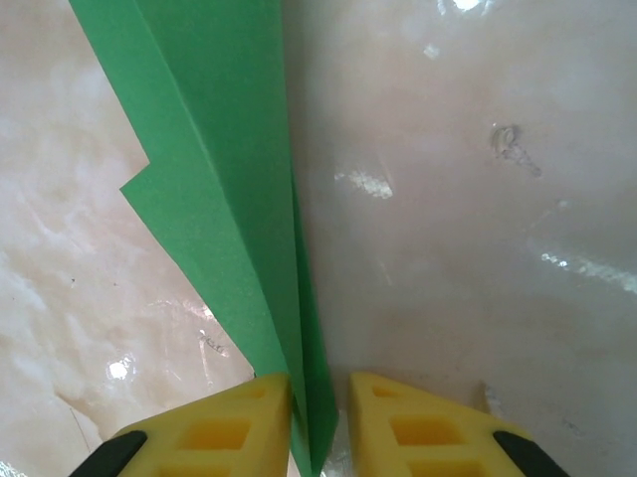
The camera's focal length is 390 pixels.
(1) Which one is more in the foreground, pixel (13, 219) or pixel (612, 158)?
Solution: pixel (612, 158)
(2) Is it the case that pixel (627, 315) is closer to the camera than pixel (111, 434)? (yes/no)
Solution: yes
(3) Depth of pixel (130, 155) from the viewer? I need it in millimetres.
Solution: 106 mm
